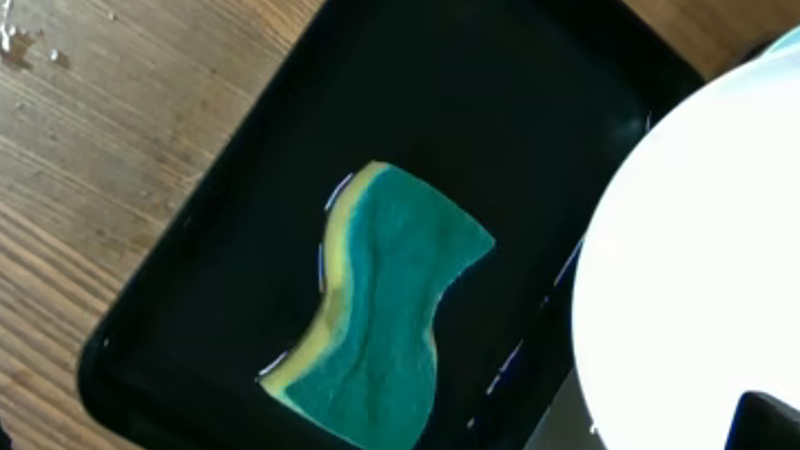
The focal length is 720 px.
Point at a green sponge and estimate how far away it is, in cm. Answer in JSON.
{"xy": [380, 313], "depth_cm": 32.4}
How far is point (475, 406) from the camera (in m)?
0.355
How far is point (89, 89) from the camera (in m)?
0.298
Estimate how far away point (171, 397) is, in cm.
31.2
